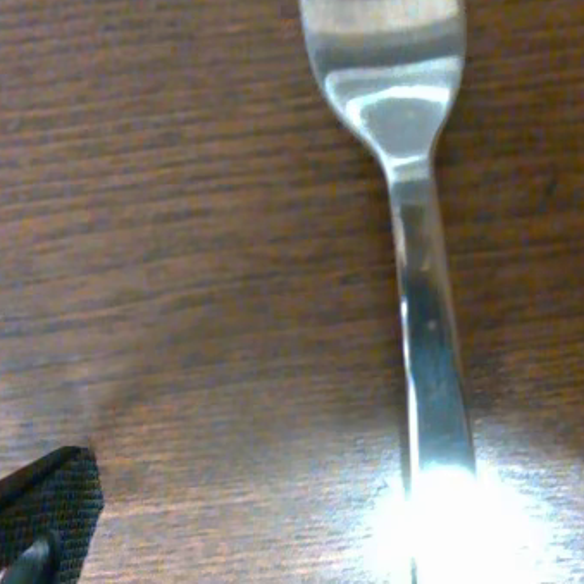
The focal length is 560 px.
Wrist image vertical direction from the gripper's centerline for the fork seen at column 385, row 26 = up
the fork seen at column 385, row 26 depth estimate = 9 centimeters
